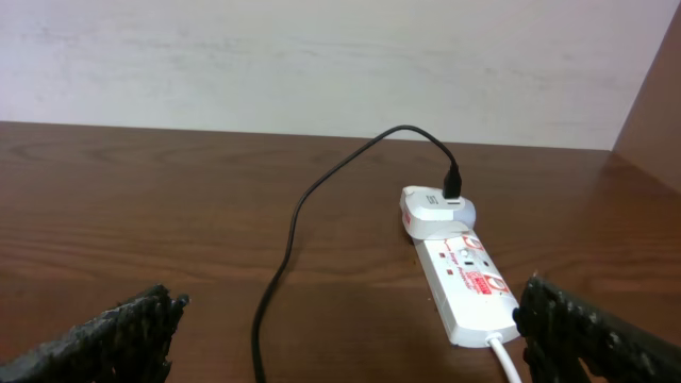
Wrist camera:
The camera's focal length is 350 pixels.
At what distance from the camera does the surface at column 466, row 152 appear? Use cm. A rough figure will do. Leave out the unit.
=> 60
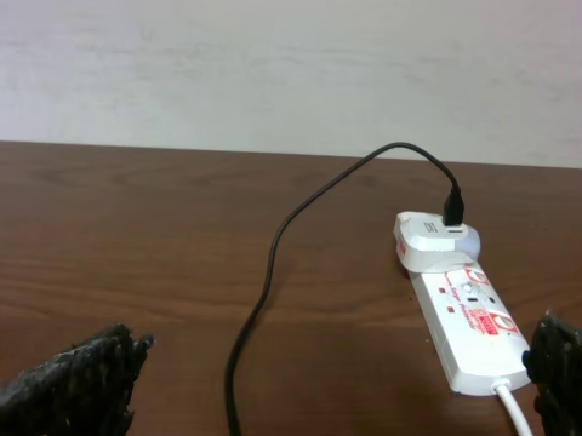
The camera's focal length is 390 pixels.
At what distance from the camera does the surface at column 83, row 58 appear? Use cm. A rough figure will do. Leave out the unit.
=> 56
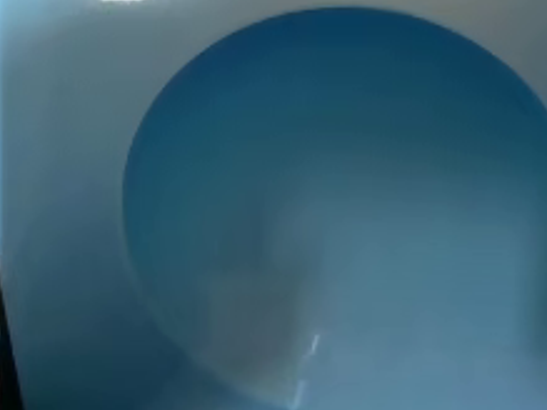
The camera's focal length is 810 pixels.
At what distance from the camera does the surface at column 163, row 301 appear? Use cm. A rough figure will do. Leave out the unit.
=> 9
